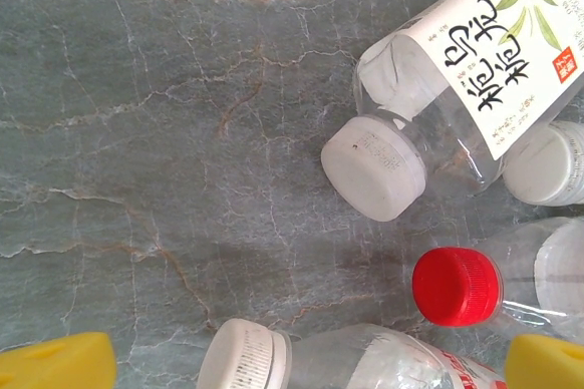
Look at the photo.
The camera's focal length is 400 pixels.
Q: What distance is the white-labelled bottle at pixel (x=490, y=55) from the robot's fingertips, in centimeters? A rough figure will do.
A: Around 13 centimeters.
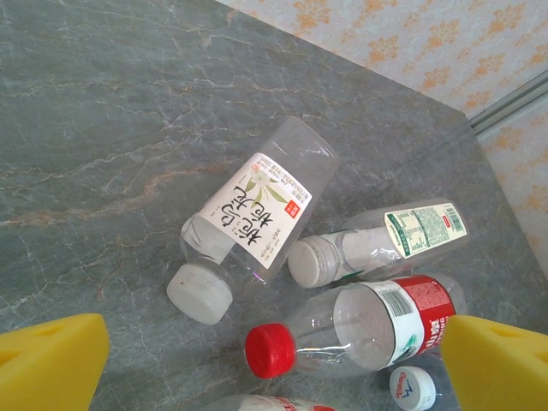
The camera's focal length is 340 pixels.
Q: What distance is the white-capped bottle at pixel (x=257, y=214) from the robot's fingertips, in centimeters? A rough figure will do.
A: Around 15 centimeters.
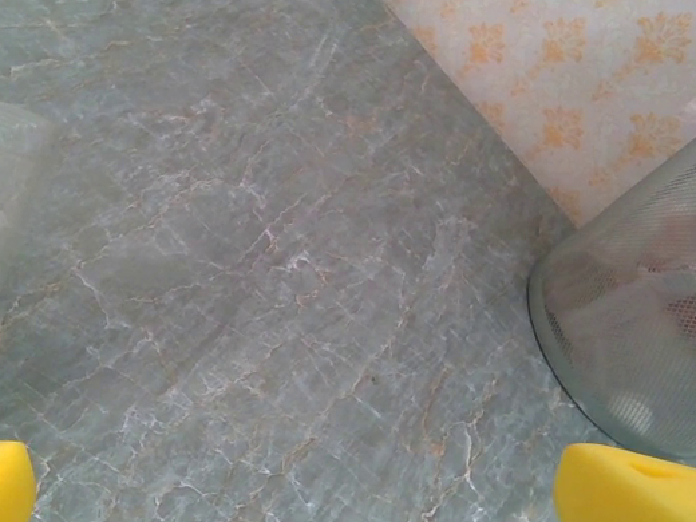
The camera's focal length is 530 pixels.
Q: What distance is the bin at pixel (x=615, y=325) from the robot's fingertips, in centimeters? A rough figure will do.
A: Around 40 centimeters.
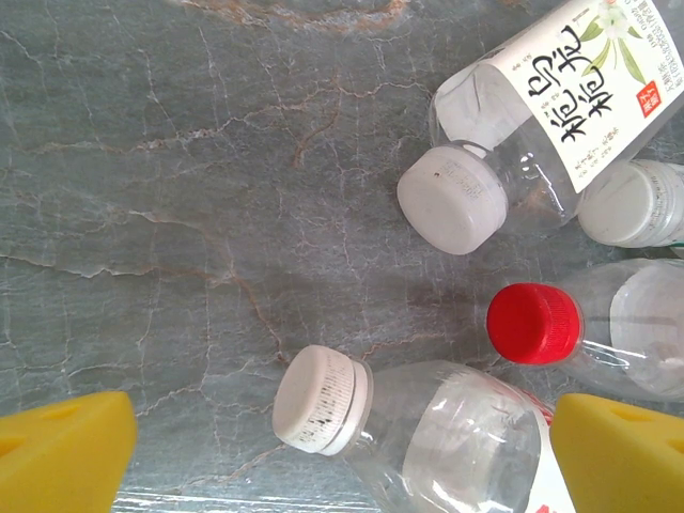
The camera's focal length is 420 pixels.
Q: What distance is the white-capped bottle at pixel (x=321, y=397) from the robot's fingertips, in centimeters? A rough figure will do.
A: Around 3 centimeters.
